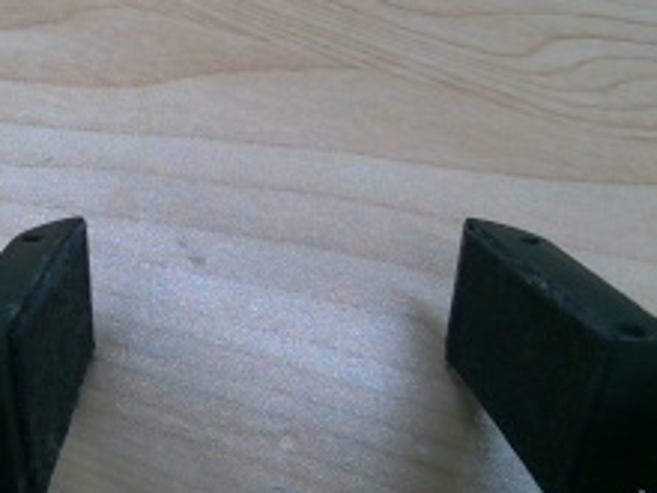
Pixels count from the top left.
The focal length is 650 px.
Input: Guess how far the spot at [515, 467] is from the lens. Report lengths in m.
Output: Approx. 0.106 m.
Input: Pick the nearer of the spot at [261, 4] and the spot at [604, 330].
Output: The spot at [604, 330].
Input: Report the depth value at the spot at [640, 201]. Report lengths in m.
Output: Approx. 0.135 m.
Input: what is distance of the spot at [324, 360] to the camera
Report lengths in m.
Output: Approx. 0.109 m.
